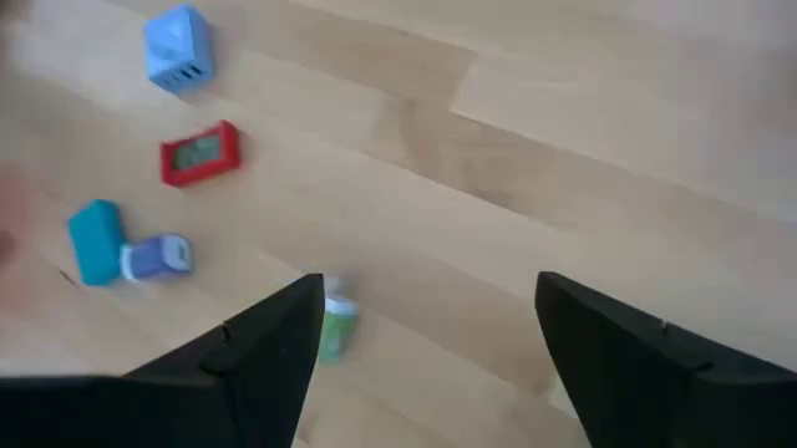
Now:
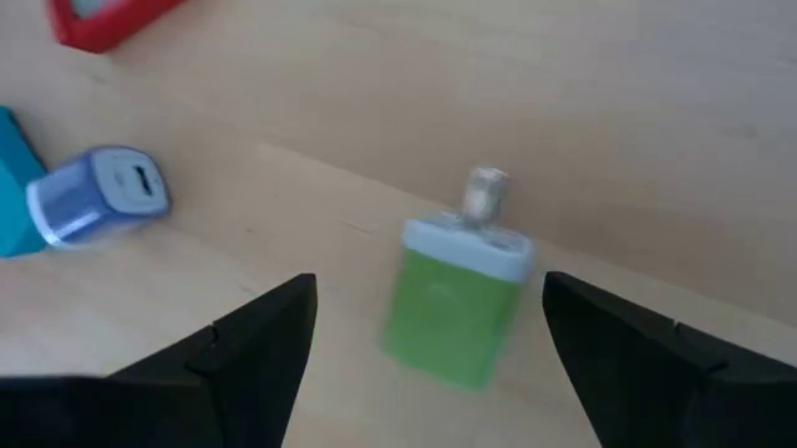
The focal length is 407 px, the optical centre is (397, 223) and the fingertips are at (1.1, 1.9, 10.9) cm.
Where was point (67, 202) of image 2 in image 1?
[143, 256]
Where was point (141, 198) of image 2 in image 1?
[179, 262]
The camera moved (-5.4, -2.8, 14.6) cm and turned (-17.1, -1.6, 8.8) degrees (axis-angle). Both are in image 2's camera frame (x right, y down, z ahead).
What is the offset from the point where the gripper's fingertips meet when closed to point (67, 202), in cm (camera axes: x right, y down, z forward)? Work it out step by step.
Same point in image 1: (143, 256)
Lens distortion: small
Without the rotation = (143, 256) rotated by (17.1, 1.6, -8.8) degrees = (156, 172)
Parallax in x = 156 - 67 = 89 px
Pixels from centre = 156 - 397 = -241 px
Depth = (focal length × move right - pixels from centre × move ahead) / parallax = (407 × (-5.4) - (-241) × 14.6) / 89 = (-2197.8 - (-3518.6)) / 89 = 1320.8 / 89 = 14.8 cm
Right of the camera ≈ -12.2 cm
Down from the camera ≈ -0.8 cm
From the fingertips = (right, down, depth) - fingertips = (-12.2, -0.8, 14.8) - (1.1, 1.9, 10.9) = (-13.3, -2.7, 3.9) cm
Between the fingers? no
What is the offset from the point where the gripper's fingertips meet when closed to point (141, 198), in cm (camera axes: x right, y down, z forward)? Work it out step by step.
Same point in image 1: (179, 262)
Lens distortion: small
Without the rotation = (179, 262) rotated by (17.1, 1.6, -8.8) degrees = (192, 172)
Parallax in x = 192 - 141 = 51 px
Pixels from centre = 192 - 397 = -205 px
Depth = (focal length × move right - pixels from centre × move ahead) / parallax = (407 × (-5.4) - (-205) × 14.6) / 51 = (-2197.8 - (-2993)) / 51 = 795.2 / 51 = 15.6 cm
Right of the camera ≈ -10.0 cm
Down from the camera ≈ -1.0 cm
From the fingertips = (right, down, depth) - fingertips = (-10.0, -1.0, 15.6) - (1.1, 1.9, 10.9) = (-11.1, -2.9, 4.7) cm
Between the fingers? no
